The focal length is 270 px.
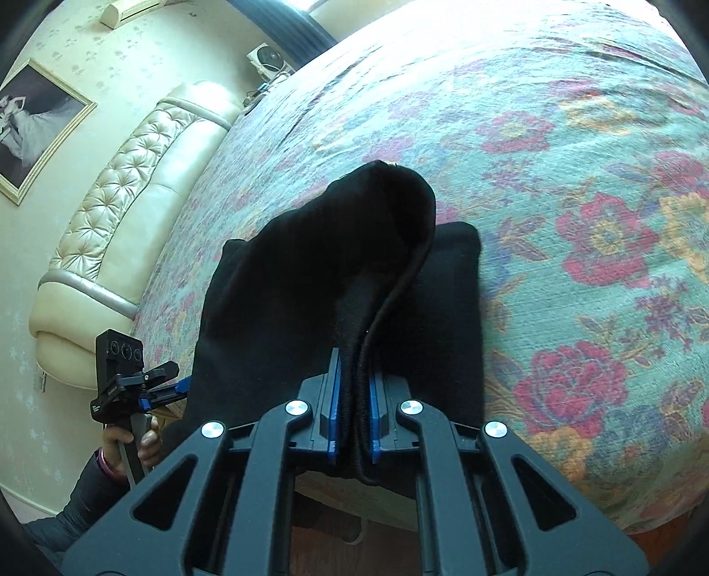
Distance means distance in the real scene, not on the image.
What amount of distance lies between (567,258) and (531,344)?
65 mm

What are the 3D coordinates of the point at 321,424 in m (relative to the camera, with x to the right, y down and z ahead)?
(-0.010, 0.041, 0.076)

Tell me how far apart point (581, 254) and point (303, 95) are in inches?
37.23

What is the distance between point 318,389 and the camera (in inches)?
3.63

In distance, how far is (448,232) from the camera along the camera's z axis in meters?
0.187

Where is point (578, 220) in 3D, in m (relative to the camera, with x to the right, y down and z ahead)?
(0.160, -0.050, 0.143)

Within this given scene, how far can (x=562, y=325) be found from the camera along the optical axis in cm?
13.1

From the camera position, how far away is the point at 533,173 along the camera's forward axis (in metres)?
0.178

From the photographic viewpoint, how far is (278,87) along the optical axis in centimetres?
138.3

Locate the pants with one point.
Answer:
(310, 275)

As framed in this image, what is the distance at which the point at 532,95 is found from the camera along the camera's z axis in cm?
20.1

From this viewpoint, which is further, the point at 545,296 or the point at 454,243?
the point at 454,243

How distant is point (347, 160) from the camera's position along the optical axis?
35.4 centimetres

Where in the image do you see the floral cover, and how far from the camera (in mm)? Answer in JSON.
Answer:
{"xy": [576, 177], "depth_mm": 151}

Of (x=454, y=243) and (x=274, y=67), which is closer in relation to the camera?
(x=454, y=243)

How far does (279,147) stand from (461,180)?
0.533m

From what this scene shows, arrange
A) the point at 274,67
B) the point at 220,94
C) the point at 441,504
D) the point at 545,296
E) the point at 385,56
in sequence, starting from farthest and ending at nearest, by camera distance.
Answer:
the point at 274,67 > the point at 220,94 > the point at 385,56 > the point at 545,296 > the point at 441,504

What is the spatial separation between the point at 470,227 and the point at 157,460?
1.260 feet

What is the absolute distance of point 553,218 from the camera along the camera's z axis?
0.515 feet

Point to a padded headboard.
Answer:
(124,213)
